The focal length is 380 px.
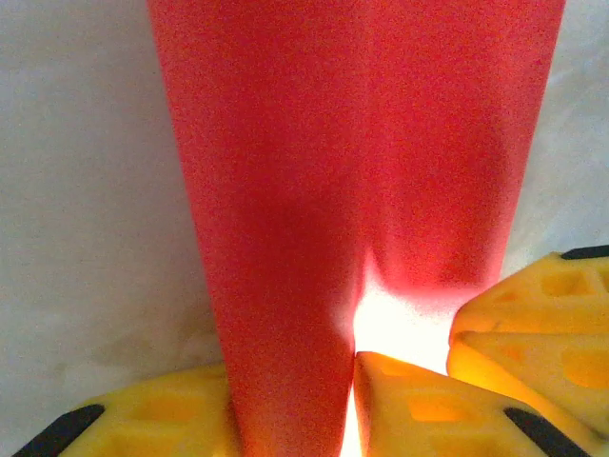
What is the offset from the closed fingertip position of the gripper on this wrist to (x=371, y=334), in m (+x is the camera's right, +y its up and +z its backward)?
(0.018, 0.007, -0.004)

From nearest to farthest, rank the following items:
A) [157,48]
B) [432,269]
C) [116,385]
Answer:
[157,48], [116,385], [432,269]

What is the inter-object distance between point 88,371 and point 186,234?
1.31 inches

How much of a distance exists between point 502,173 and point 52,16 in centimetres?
9.3

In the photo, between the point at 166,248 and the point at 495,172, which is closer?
the point at 166,248

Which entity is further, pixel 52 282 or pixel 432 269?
pixel 432 269

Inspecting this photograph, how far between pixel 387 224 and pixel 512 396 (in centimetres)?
4.5

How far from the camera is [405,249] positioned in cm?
8.9

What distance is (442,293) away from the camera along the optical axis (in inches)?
4.01

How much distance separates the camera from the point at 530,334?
85 mm

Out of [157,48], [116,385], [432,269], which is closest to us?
[157,48]

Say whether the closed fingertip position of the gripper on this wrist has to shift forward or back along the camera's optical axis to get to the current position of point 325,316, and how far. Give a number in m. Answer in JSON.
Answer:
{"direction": "back", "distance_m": 0.021}

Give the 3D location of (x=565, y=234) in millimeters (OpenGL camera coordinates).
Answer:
(87, -1, -120)

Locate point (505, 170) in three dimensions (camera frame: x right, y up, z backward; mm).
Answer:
(51, 15, -91)

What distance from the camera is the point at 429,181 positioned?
8.3cm

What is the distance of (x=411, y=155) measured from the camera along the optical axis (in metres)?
0.078

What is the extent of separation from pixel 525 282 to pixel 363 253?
52 mm

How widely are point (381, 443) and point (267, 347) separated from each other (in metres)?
0.026

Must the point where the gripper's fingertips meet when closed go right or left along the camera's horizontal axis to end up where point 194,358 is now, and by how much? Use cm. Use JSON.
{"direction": "left", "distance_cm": 2.3}

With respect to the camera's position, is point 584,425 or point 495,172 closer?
point 584,425

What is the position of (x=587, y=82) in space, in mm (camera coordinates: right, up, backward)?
(72, 37, -92)

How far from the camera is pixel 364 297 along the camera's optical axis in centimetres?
9.0

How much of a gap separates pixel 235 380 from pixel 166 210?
3.7cm

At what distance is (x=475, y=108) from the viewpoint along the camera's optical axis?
7.8 centimetres

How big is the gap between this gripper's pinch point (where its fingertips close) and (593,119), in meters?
0.101

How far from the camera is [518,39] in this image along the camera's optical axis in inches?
2.96

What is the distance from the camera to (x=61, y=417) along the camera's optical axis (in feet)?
0.200
